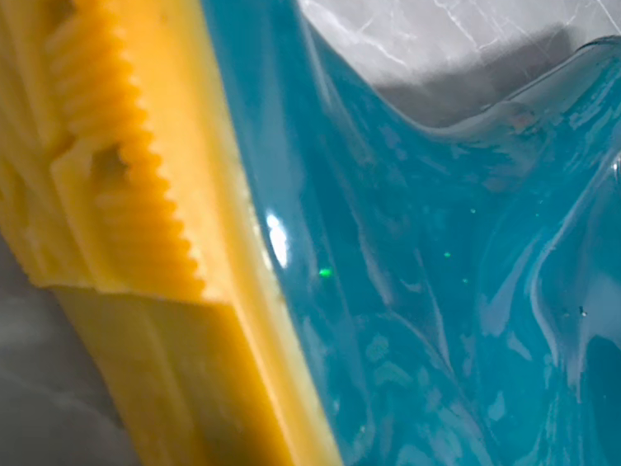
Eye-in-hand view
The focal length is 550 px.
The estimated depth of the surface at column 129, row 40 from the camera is 6.1 cm.
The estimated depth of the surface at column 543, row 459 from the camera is 16.5 cm.
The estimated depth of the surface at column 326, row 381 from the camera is 8.1 cm.
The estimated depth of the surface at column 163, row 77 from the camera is 6.3 cm.
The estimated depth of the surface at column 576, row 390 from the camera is 18.8 cm.
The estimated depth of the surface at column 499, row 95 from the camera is 22.1 cm.
